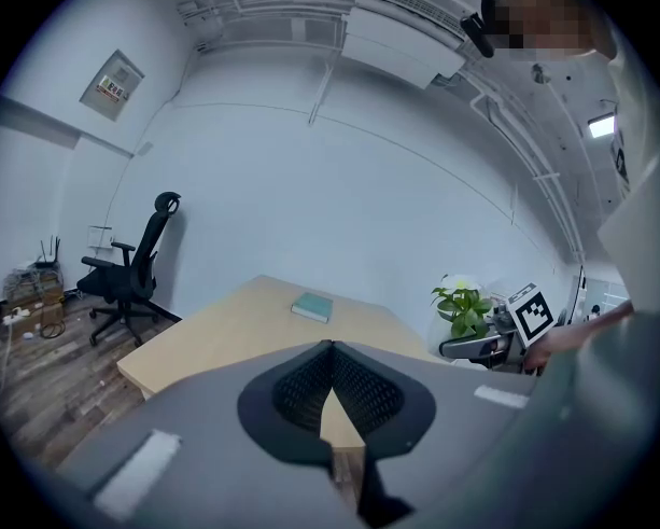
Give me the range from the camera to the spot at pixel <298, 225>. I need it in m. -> 1.146
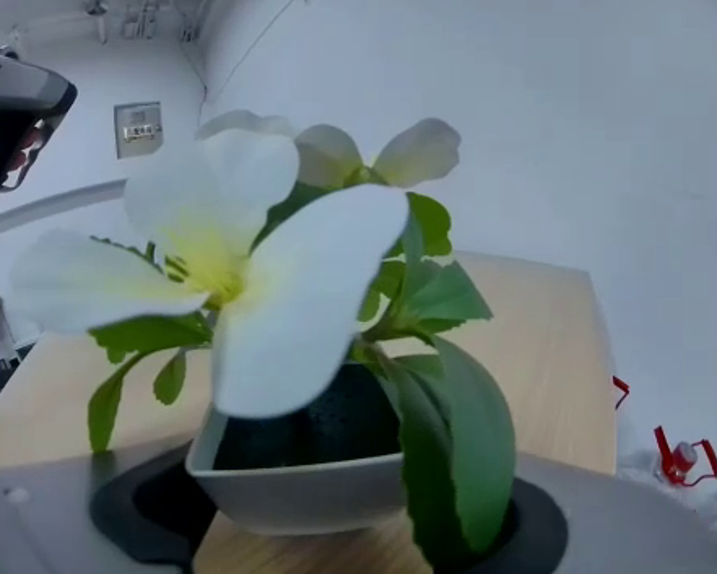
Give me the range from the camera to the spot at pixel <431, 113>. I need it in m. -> 0.707
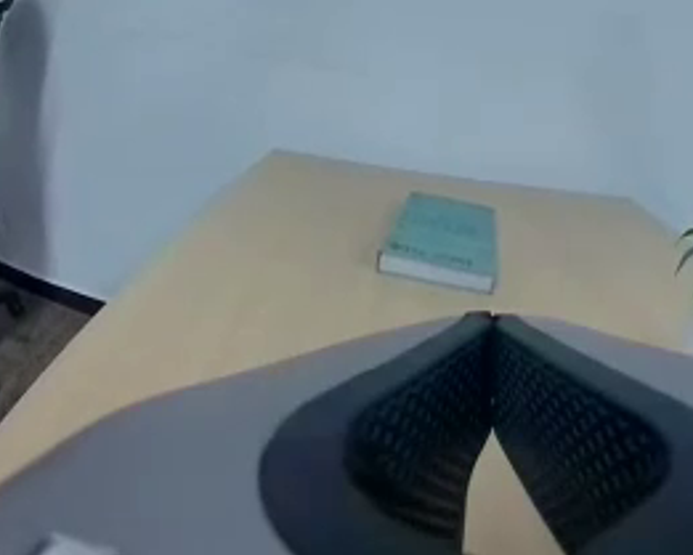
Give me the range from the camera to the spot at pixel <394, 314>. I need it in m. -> 0.499
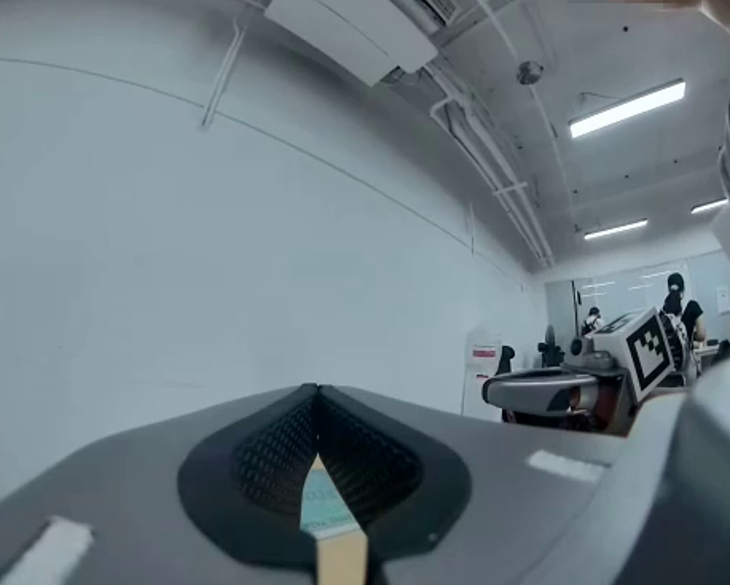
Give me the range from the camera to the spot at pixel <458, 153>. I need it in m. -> 2.694
